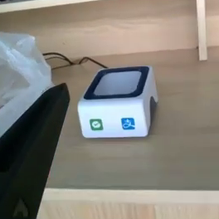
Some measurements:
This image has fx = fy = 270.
* **farthest of the point at (82, 17) and the point at (105, 163):** The point at (82, 17)
* **nearer item, the point at (95, 204) vs the point at (75, 75):** The point at (95, 204)
* **the white barcode scanner at (117, 102) distance from lens:** 362 millimetres
* **the point at (111, 55) depth:** 751 millimetres
* **farther object (the point at (121, 195) | the point at (119, 105)):** The point at (119, 105)
* **Euclidean distance the white barcode scanner at (117, 102) to the point at (95, 204):** 128 millimetres
